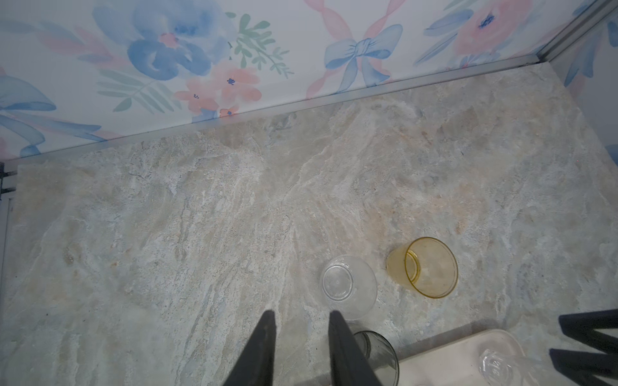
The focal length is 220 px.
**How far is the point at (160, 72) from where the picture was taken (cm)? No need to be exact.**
33 centimeters

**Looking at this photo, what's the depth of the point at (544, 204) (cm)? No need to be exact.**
40 centimeters

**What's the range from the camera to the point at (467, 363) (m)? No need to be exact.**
0.32 meters

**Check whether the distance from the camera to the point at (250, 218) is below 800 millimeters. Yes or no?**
yes

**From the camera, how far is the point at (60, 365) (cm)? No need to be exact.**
30 centimeters

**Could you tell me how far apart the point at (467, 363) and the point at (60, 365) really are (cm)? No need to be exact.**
58 centimeters

